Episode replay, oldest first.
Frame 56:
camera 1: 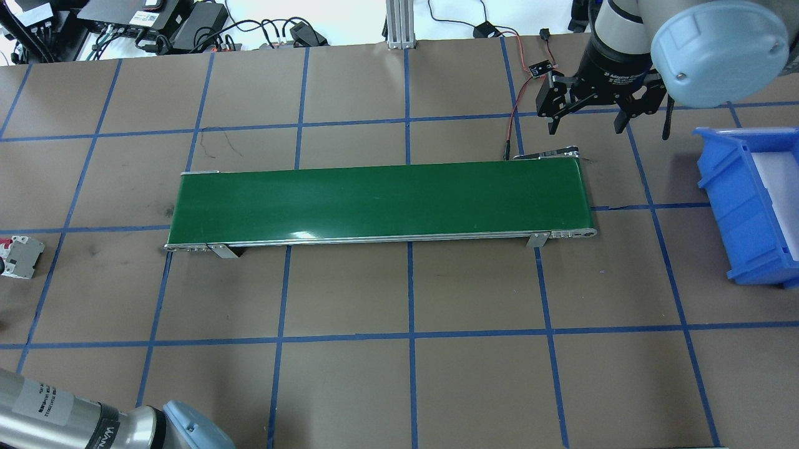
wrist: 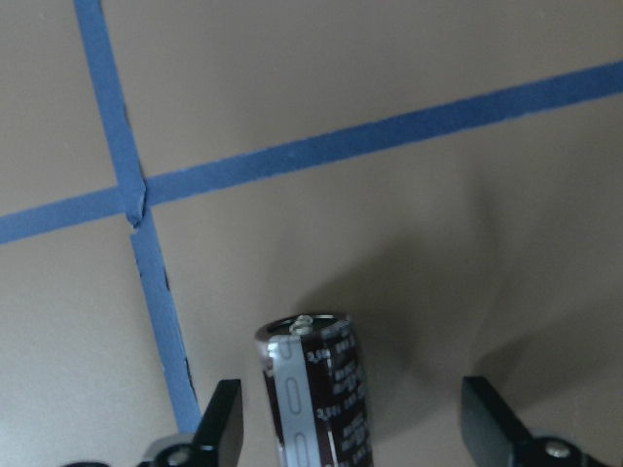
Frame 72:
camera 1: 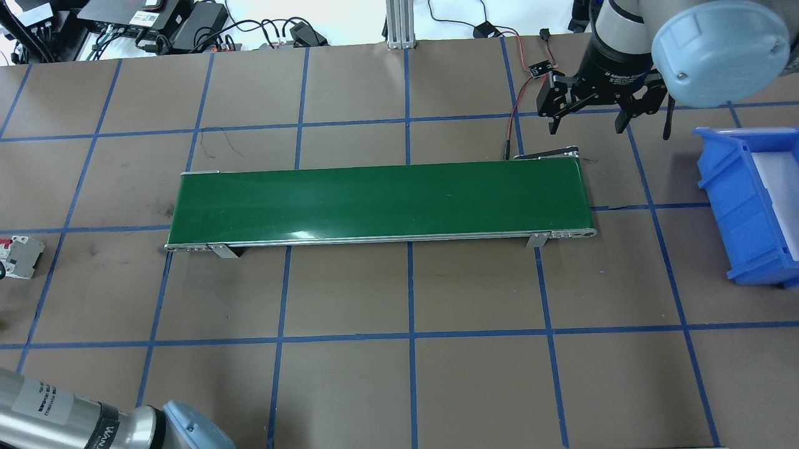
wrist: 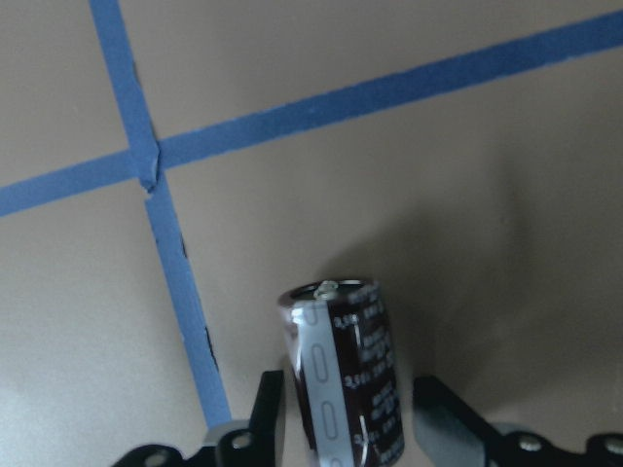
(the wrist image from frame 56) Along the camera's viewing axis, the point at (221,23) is 6.0 inches out.
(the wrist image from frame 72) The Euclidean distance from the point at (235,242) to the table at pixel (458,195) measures 2.9 inches.
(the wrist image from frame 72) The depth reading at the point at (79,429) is 6.6 inches.
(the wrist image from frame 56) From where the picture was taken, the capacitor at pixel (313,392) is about 4.9 inches away.
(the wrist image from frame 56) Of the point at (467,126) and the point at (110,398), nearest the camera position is the point at (467,126).
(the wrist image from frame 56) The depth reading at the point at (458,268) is 5.8 inches.
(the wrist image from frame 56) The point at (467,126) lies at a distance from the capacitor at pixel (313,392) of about 3.7 inches.
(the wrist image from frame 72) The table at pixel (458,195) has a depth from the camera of 5.4 inches.
